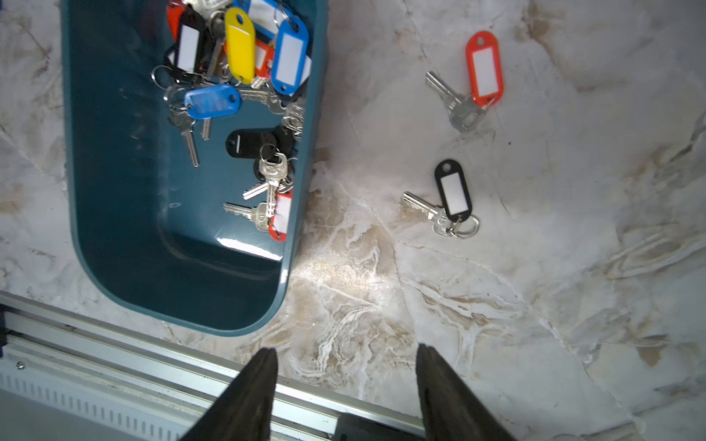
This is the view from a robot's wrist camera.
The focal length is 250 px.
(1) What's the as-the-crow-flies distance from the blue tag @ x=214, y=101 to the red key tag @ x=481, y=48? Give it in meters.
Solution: 0.213 m
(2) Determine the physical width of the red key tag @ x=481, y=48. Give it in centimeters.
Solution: 2.3 cm
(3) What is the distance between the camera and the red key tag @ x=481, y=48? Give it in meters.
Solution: 0.181 m
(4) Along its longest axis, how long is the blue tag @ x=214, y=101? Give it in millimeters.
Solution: 48 mm
